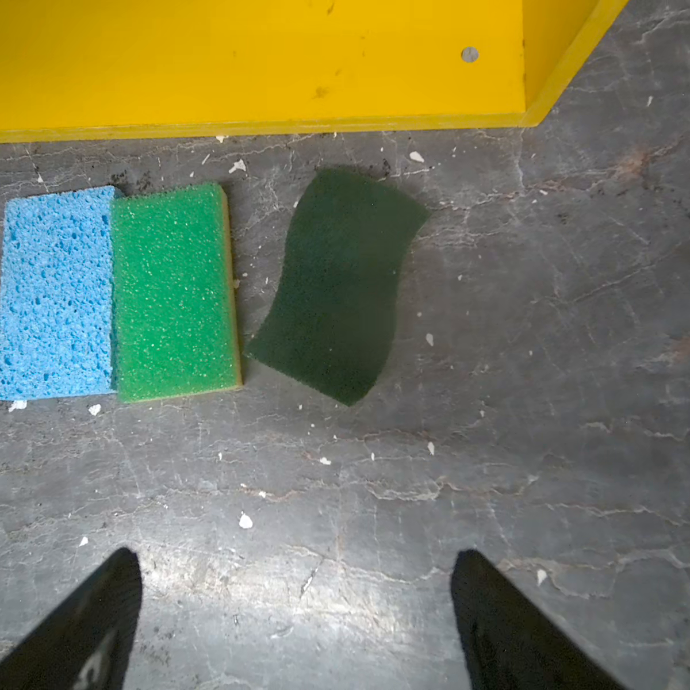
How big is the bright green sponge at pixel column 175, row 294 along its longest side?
Roughly 11.2 centimetres.
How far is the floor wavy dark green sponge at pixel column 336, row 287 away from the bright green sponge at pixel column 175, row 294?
It comes to 9.1 centimetres.
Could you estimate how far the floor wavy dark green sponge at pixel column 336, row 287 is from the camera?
Depth: 20.5 centimetres.
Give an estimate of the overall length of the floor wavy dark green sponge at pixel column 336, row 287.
Estimated 11.1 centimetres.
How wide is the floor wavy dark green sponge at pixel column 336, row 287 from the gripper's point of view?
My estimate is 6.4 centimetres.
